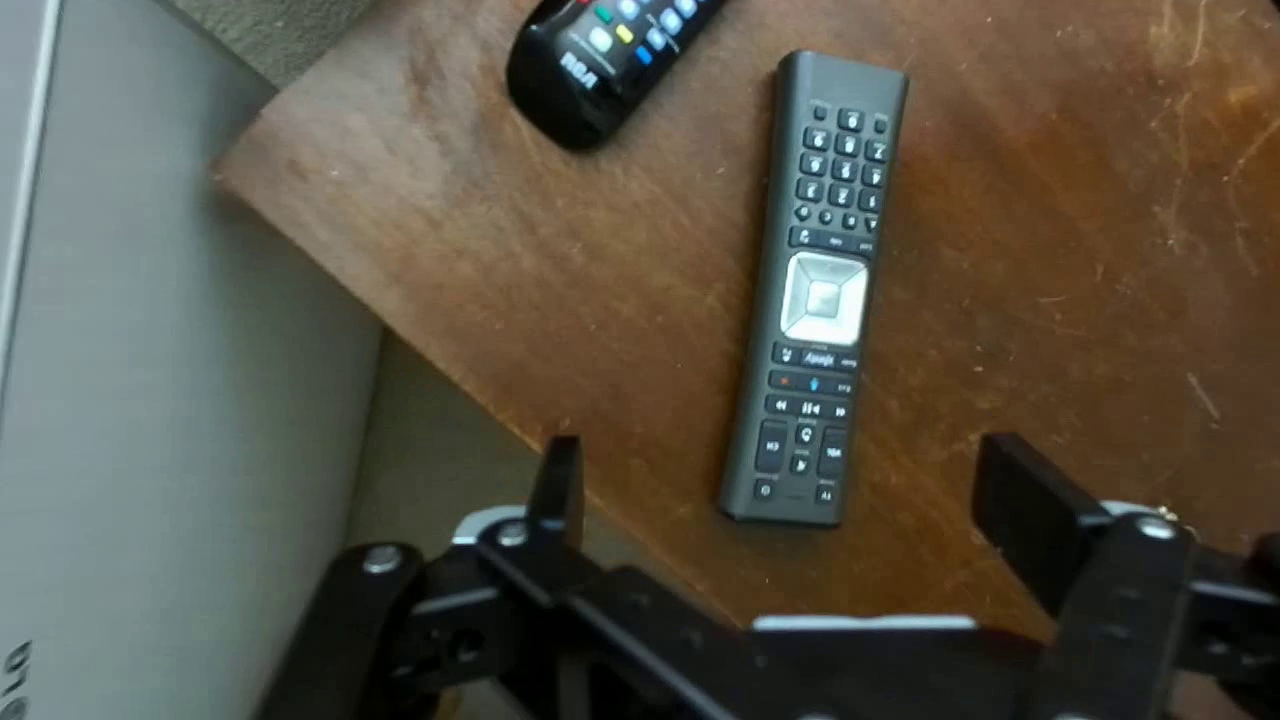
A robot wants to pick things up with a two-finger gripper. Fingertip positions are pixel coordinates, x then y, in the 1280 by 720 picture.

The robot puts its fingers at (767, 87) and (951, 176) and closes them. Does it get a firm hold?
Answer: No

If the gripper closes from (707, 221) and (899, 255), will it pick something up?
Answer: Yes

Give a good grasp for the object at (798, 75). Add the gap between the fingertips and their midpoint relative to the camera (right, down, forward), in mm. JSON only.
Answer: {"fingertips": [[700, 267], [888, 313]], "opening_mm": 84, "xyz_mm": [62, -30, 299]}

